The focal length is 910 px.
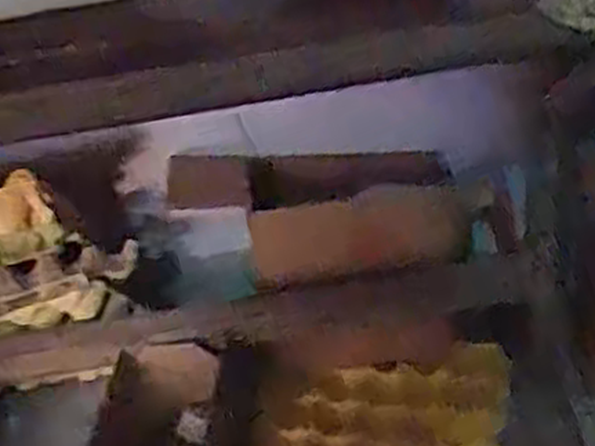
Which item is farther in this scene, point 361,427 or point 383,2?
point 361,427

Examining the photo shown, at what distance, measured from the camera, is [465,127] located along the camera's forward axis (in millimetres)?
1097

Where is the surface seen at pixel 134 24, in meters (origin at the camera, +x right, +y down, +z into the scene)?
(-0.097, -0.120, 0.559)

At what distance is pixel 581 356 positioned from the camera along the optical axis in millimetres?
1019

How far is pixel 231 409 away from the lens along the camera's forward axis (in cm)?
102.4

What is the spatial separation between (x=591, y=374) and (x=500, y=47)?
1.706 feet

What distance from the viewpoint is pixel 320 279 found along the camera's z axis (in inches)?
40.76

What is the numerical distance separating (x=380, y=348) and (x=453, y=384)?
0.338ft

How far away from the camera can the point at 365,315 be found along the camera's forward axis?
1045 millimetres

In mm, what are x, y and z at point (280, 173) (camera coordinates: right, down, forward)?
(-19, -62, 1147)

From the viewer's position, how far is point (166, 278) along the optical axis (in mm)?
1185

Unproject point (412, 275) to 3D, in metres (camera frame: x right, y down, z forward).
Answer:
(0.137, 0.062, 1.067)

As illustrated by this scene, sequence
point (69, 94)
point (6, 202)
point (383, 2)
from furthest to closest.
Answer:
point (6, 202) → point (69, 94) → point (383, 2)

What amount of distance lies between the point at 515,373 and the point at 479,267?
0.139 metres

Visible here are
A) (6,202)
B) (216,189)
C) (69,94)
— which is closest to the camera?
(69,94)

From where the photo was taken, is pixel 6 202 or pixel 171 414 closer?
pixel 6 202

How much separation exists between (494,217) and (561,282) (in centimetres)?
10.9

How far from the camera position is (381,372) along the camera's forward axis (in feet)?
3.482

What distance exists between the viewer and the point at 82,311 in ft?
3.278

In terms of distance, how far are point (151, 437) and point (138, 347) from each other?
0.343 feet

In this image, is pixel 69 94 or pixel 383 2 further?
pixel 69 94

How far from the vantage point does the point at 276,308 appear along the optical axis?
103.0 cm

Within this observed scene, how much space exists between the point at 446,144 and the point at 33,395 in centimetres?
56.1
